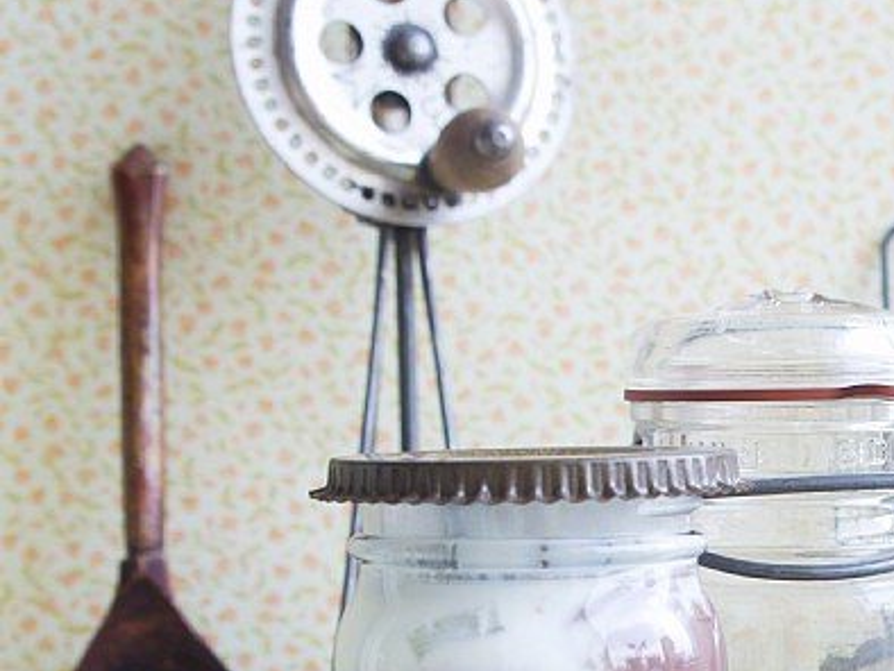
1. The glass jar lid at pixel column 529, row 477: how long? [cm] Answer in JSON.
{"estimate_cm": 7.7}
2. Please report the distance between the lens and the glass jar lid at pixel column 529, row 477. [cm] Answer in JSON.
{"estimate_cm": 62.6}
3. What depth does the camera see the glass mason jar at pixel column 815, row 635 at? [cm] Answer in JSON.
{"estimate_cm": 72.6}
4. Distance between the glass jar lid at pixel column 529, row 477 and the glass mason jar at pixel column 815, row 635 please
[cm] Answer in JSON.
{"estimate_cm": 11.6}
